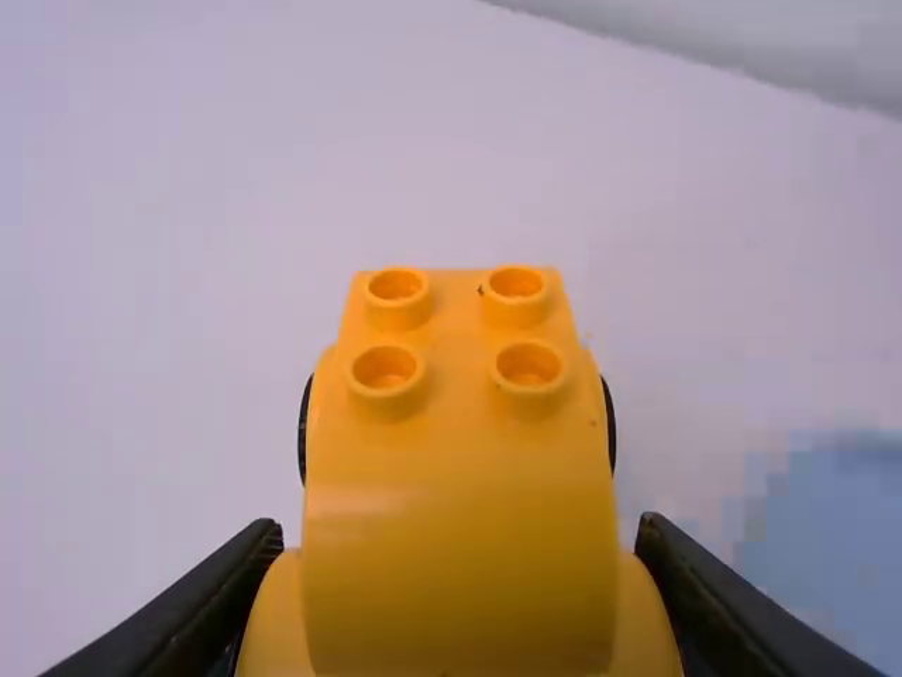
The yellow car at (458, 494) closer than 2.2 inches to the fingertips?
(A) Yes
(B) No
A
